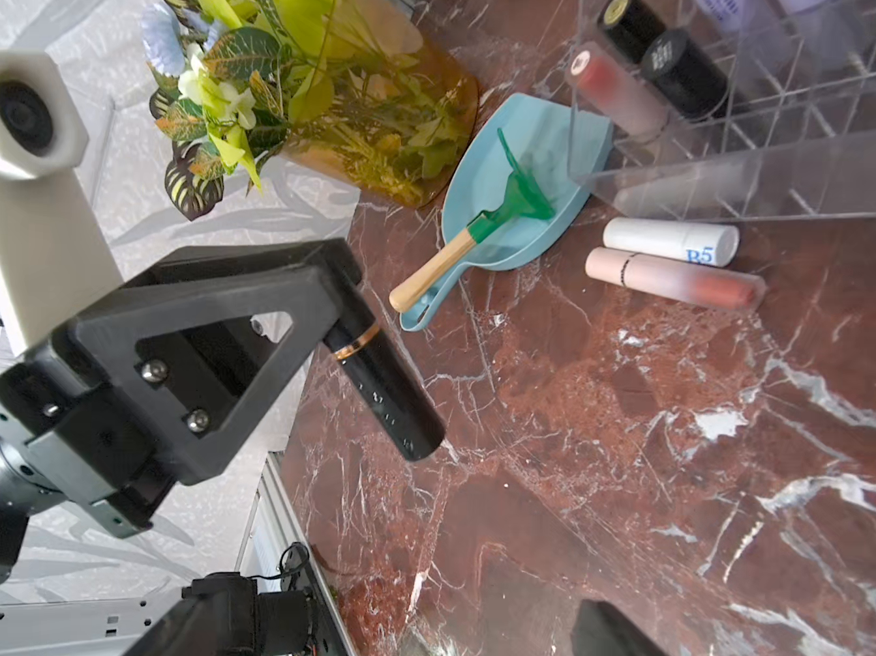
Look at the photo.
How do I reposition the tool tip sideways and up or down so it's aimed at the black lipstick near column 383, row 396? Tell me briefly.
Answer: Just 0.1 in left and 0.5 in up.
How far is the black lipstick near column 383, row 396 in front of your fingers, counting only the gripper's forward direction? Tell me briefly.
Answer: Roughly 2.7 in.
